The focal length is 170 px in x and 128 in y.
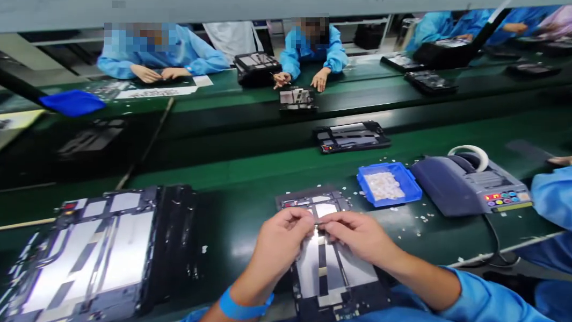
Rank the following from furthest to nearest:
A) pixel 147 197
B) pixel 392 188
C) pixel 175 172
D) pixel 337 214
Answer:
pixel 175 172 > pixel 392 188 > pixel 147 197 > pixel 337 214

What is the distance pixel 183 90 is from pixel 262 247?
1060mm

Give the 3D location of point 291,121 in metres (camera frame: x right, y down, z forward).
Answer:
(0.031, -0.225, 0.761)

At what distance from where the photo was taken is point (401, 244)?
33.3cm

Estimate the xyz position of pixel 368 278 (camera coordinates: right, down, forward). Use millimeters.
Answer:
(141, 269, 258)

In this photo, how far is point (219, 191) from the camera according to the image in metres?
0.516

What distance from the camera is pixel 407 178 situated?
40.0cm

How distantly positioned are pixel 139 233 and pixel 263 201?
231 millimetres

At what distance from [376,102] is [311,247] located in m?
0.782

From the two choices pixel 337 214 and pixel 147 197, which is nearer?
pixel 337 214

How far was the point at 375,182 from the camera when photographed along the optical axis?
0.441m

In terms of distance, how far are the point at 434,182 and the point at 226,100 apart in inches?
37.79

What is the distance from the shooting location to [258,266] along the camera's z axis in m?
0.226

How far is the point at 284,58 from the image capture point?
90.9 cm

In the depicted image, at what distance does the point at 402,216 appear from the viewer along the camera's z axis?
0.377 m

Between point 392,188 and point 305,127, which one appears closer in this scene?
point 392,188

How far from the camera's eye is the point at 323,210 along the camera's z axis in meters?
0.357

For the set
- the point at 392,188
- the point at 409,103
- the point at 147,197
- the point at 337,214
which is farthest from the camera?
the point at 409,103

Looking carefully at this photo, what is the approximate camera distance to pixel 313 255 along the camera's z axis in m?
0.300

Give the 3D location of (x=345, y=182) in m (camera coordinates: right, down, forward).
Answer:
(0.172, 0.081, 0.467)

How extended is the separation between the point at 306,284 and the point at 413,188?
36.0 cm

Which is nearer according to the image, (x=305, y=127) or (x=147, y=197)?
(x=147, y=197)

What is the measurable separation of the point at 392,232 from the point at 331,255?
0.587ft
